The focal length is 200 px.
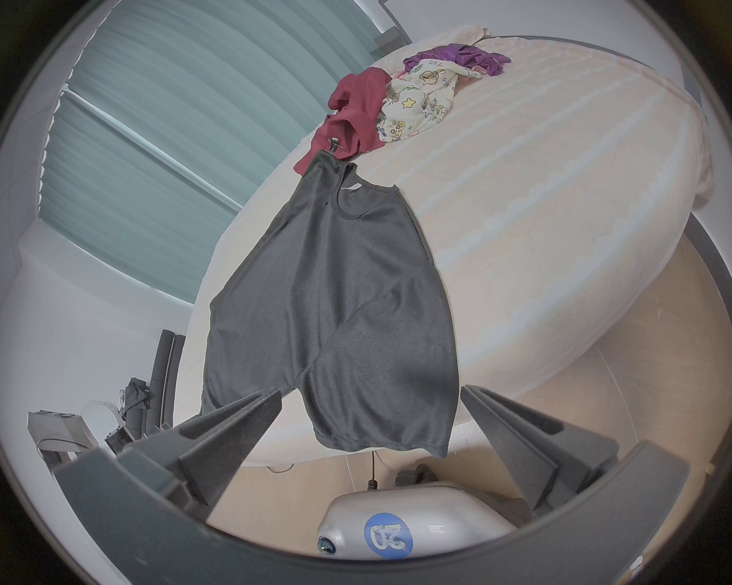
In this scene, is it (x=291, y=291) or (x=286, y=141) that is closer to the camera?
(x=291, y=291)

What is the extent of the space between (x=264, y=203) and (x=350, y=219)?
67.5 cm

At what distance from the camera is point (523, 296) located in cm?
12.0

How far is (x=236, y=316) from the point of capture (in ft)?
1.311

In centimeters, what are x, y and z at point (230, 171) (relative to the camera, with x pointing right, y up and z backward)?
(-111.1, 99.3, -126.3)

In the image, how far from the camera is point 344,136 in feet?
1.052

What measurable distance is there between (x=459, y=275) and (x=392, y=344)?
0.081m

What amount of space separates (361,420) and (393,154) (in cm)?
37.5

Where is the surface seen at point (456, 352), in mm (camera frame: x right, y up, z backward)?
(68, -44, -136)

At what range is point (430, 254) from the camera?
0.179 m

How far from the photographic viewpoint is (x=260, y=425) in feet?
0.227

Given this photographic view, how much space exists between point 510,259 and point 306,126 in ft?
5.718

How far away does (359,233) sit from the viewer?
25.1cm

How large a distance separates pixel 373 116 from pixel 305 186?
196mm

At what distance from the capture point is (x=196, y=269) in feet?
5.926

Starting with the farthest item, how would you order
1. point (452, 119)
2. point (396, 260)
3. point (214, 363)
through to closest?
point (214, 363), point (452, 119), point (396, 260)

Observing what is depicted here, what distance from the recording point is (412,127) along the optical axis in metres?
0.267

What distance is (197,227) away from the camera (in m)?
1.493

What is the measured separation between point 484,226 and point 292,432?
0.298 metres

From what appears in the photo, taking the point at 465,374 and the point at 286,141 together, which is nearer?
the point at 465,374

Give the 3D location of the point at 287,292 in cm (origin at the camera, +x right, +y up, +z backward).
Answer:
(-12.3, 0.0, -29.9)

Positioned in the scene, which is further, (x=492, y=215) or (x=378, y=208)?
(x=378, y=208)

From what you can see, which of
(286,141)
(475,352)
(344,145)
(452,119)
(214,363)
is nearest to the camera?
(475,352)
